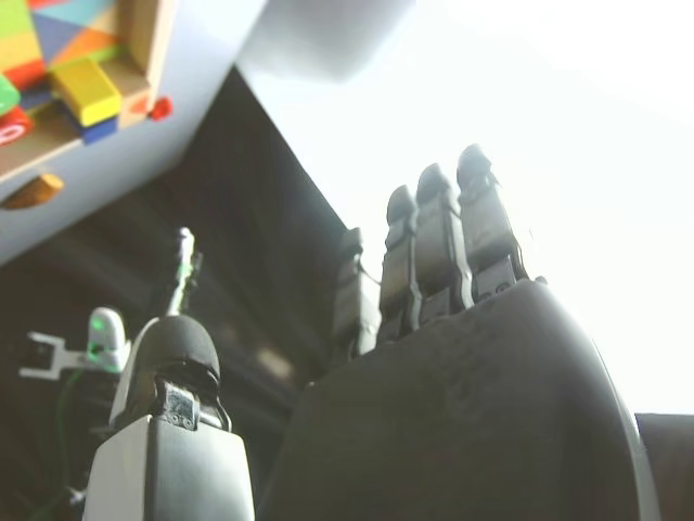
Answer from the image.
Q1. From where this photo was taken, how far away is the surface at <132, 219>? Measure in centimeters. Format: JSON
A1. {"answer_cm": 77.5}

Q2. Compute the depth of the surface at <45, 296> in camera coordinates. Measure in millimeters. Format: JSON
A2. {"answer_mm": 706}

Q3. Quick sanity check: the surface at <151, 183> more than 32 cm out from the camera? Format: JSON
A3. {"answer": true}

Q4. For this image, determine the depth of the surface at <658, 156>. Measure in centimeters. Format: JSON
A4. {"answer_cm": 37.2}

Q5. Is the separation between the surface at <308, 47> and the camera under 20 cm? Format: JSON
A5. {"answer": false}

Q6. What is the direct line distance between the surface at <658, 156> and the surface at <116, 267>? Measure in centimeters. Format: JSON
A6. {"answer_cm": 95.2}

